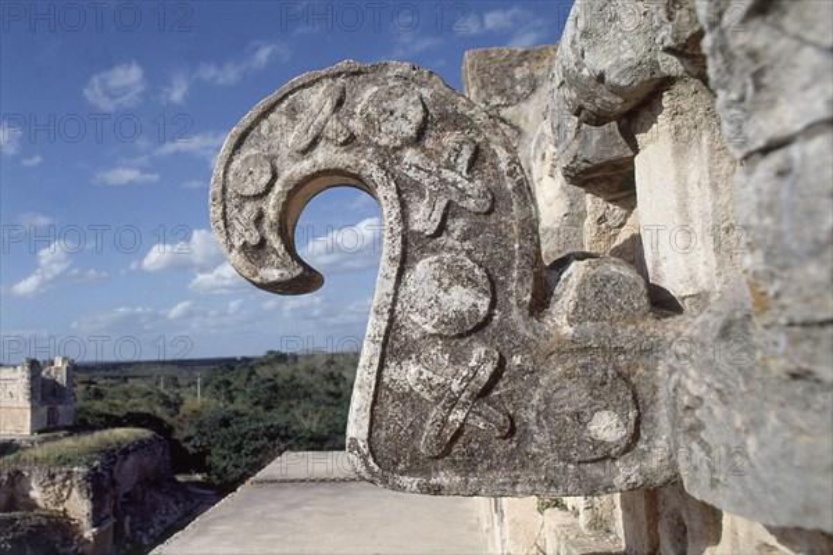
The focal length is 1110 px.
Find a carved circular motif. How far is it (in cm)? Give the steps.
Location: (447, 294)
Edge pixels: (404, 294), (490, 294)
Apparent size = 490 − 404 = 86 px
Actual size ≈ 11.9 cm
Depth = focal length × actual size ÷ apparent size = 1110 × 11.9 ÷ 86 = 153.6 cm
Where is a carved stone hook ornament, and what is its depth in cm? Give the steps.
Location: (453, 294)
Edge pixels: (278, 90), (624, 486)
Apparent size = √((624 − 278)² + (486 − 90)²) = 526 px
Actual size ≈ 72.8 cm
Depth = focal length × actual size ÷ apparent size = 1110 × 72.8 ÷ 526 = 153.6 cm
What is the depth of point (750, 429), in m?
1.256
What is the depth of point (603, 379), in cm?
151.3
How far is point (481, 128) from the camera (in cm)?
156.1
